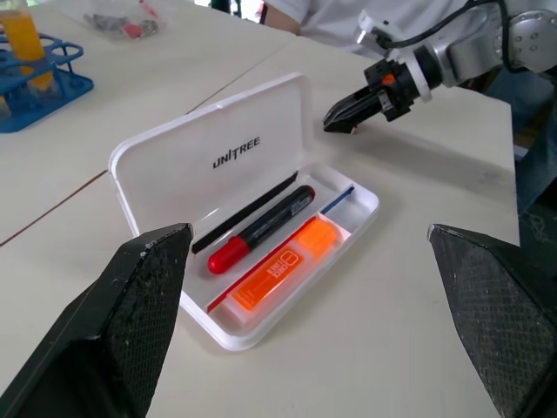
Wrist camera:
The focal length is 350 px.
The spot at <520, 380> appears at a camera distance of 6 cm.
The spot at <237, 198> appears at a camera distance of 30 cm.
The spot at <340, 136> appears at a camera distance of 42 cm.
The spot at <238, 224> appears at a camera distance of 30 cm.
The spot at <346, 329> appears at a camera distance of 25 cm.
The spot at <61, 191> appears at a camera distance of 30 cm.
